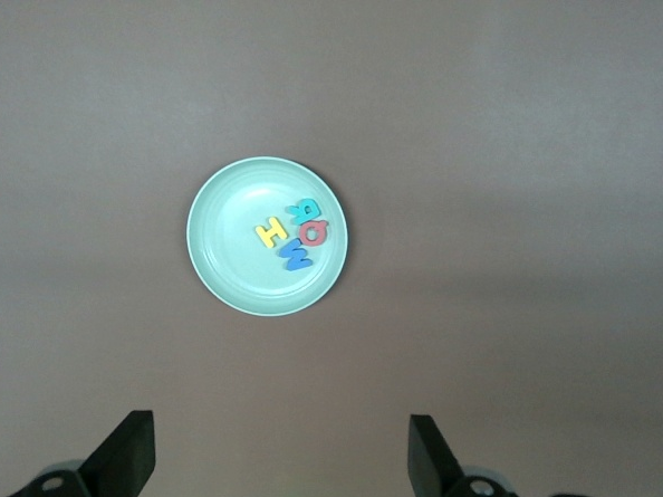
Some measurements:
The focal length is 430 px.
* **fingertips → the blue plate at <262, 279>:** 41.1 centimeters.
